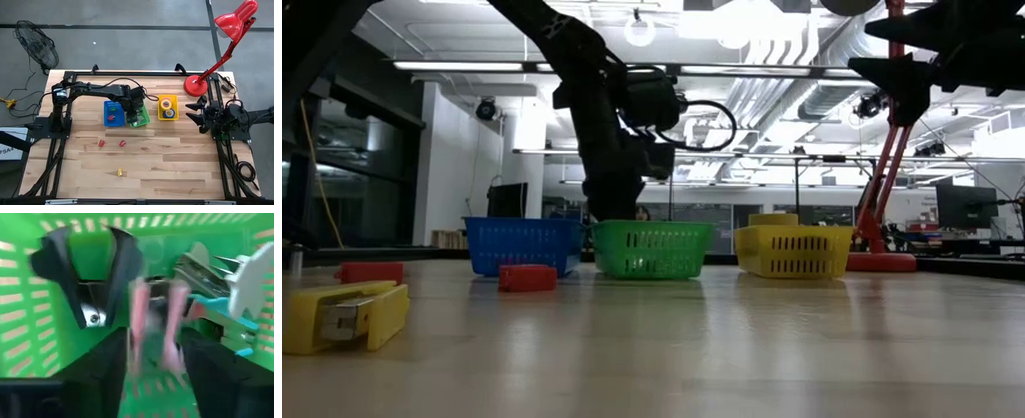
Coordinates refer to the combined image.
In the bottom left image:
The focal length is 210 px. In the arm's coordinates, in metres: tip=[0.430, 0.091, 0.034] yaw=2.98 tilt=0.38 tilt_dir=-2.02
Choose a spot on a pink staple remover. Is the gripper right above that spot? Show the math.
Pink staple remover: pixel (154, 325)
Where the gripper would land: (156, 340)
Gap right in the image ≈ -0.002 m
Gap up in the image ≈ 0.008 m
Image right, in the arm's axes = (cos(yaw), sin(yaw)) = (cos(2.98), sin(2.98)) = (-0.987, 0.161)
Image up, in the arm's axes = (-sin(yaw), cos(yaw)) = (-0.161, -0.987)
Move = gap right * image right + gap up * image up = -0.002 * (-0.987, 0.161) + 0.008 * (-0.161, -0.987) = (0.001, -0.008) m
Target = tip + move = (0.430, 0.091) + (0.001, -0.008) = (0.431, 0.083) m
Length of the move = sqrt(0.001^2 + (-0.008)^2) = 0.008 m
Lined up (within 0.02 m)? 0.008 < 0.02, so yes
